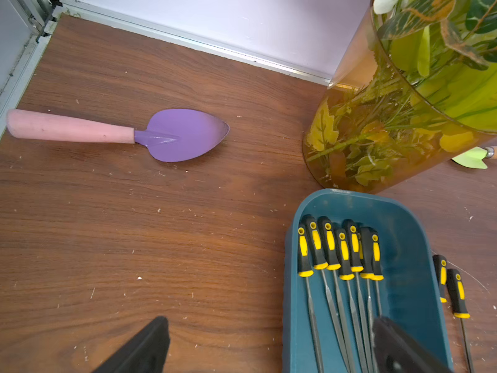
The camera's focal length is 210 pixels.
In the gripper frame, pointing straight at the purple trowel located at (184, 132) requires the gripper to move up.
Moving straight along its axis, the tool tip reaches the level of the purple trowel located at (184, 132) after 224 mm.
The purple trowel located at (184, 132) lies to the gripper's left.
